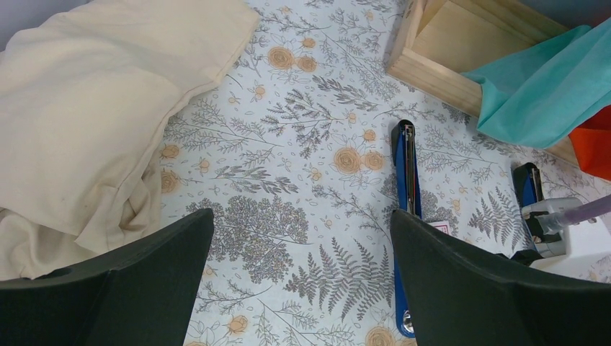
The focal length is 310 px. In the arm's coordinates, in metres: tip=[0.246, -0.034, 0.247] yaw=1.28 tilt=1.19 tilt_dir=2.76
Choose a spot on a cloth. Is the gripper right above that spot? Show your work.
Cloth: at (104, 70)
Going straight down, the gripper lands at: (260, 251)
Offset right in the image: about -0.165 m
Offset up in the image: about 0.160 m
Image right, in the arm's axes = (cos(yaw), sin(yaw)) = (cos(1.28), sin(1.28)) = (0.287, 0.958)
Image up, in the arm's axes = (-sin(yaw), cos(yaw)) = (-0.958, 0.287)
Move = offset right * image right + offset up * image up = -0.165 * (0.287, 0.958) + 0.160 * (-0.958, 0.287) = (-0.201, -0.112) m
Goal = tip + move = (0.246, -0.034) + (-0.201, -0.112) = (0.045, -0.146) m
Length of the move = sqrt((-0.201)^2 + (-0.112)^2) = 0.230 m
Lined up (within 0.02 m)? 0.230 >= 0.02, so no
